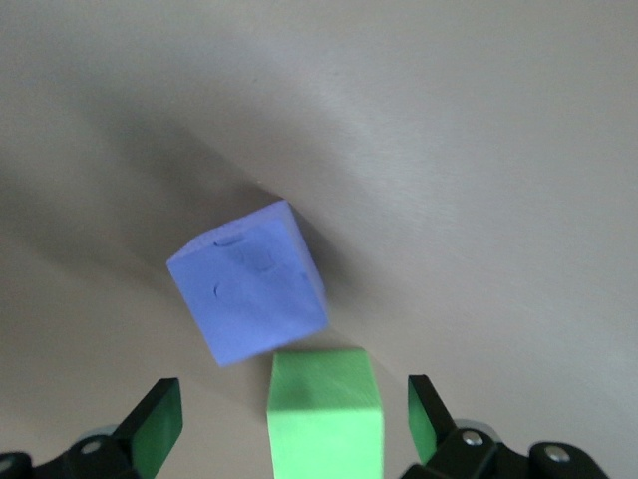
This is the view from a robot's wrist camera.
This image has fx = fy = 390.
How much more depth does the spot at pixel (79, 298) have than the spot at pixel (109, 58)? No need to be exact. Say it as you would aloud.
Three centimetres
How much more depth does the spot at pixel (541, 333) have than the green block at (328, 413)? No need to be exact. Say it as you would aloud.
Six centimetres
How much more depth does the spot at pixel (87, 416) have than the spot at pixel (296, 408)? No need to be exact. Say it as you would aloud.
Six centimetres
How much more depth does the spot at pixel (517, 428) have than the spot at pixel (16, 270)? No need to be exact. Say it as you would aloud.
Four centimetres
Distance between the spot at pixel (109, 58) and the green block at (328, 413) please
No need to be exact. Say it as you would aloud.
Twenty-two centimetres
